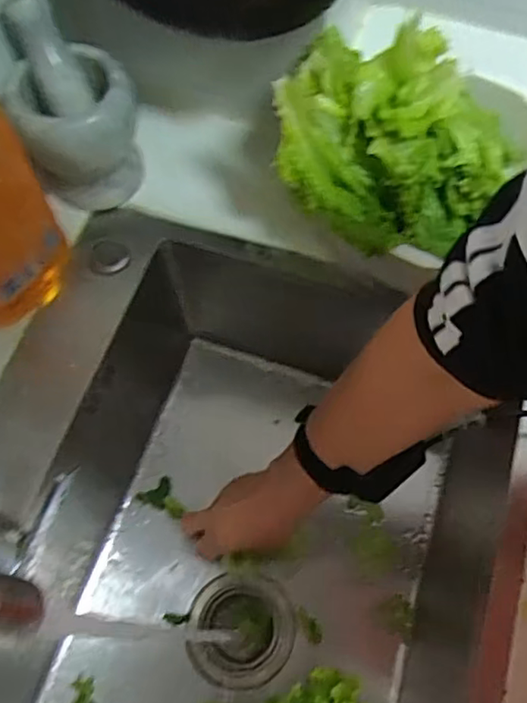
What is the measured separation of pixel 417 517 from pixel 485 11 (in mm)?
573

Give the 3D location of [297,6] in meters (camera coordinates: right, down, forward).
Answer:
(0.025, -0.250, 0.446)

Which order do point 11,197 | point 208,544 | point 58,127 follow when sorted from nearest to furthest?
point 11,197 < point 58,127 < point 208,544

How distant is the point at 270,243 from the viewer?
567 mm

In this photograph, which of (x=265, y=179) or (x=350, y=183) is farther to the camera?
(x=265, y=179)

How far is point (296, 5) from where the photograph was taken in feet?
1.457

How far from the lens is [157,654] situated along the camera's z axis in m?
0.590

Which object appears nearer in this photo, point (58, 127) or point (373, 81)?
point (373, 81)

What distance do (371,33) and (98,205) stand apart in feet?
1.308

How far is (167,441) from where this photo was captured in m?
0.684

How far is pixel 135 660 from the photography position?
0.587 metres

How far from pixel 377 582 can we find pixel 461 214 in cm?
37.7

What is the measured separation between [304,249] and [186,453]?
0.274 meters

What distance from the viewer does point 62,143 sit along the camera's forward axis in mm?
501

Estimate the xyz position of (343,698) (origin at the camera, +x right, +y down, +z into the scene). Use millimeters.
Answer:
(45, 194, 325)

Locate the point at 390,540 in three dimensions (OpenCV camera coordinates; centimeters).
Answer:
(13.6, 20.2, 62.6)

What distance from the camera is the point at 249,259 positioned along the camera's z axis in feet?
1.847

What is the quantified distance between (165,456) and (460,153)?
0.435 metres

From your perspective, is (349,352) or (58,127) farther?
(349,352)

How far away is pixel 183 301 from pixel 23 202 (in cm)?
23.9

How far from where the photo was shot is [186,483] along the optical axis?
0.672 metres

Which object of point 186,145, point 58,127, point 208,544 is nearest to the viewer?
point 58,127

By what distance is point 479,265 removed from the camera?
10.71 inches
